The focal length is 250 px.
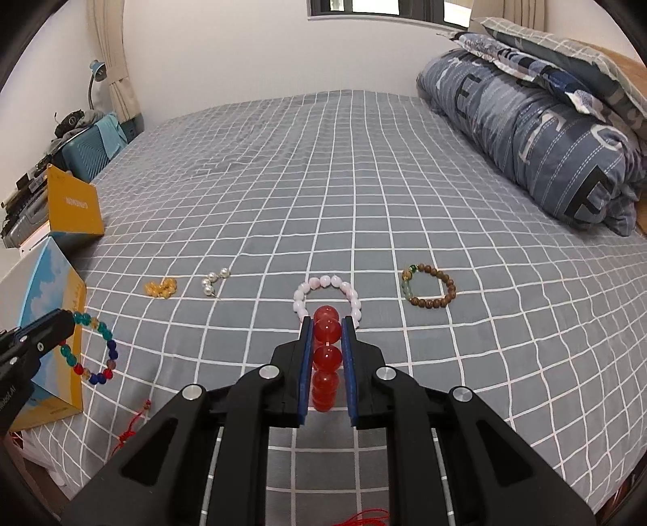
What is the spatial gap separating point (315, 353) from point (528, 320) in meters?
0.25

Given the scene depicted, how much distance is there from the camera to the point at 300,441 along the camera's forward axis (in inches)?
6.30

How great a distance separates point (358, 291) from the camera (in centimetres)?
26.2

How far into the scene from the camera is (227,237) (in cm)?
34.2

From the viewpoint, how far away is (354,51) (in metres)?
0.76

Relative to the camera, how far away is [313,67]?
826 mm

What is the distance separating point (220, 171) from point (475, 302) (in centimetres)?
58.6

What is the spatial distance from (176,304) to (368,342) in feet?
0.73

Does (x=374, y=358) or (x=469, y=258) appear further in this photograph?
(x=469, y=258)

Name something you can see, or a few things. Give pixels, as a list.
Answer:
- brown wooden bead bracelet (428, 285)
- red bead bracelet (326, 356)

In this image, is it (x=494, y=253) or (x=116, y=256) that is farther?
(x=116, y=256)

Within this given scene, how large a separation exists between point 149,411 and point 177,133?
1052 mm

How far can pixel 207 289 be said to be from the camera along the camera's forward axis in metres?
0.26

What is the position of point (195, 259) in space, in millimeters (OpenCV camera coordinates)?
(-187, -6, 310)

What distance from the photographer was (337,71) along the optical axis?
2.749ft

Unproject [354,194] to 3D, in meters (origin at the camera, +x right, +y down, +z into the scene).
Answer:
(0.041, -0.120, 0.419)

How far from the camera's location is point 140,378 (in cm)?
18.5

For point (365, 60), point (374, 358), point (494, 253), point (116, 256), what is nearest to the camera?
point (374, 358)
